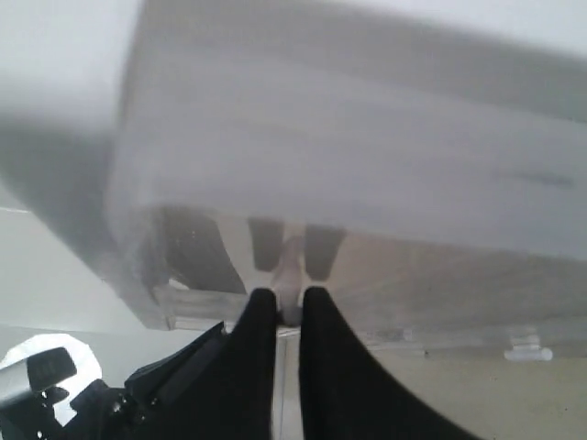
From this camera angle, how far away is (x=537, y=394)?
0.903ft

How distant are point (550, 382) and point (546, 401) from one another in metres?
0.011

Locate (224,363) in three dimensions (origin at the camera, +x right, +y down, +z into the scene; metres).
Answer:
(-0.012, 0.029, 0.080)

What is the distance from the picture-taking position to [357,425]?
0.061 m

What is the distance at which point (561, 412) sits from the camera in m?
0.256

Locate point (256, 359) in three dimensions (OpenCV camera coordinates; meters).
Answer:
(-0.006, 0.029, 0.082)

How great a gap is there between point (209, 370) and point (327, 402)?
0.072 ft

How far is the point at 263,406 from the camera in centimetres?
6.9

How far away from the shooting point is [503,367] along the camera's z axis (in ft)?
1.012

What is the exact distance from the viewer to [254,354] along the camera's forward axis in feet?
0.274

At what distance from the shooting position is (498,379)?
312 mm

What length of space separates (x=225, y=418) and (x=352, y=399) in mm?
19

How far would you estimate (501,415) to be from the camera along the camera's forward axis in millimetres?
303

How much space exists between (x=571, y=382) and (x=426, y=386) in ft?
0.530

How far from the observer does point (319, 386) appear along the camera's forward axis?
0.244 ft

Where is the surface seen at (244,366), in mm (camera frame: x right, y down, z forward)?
(-8, 29, 79)

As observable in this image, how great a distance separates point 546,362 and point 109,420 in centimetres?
27.5
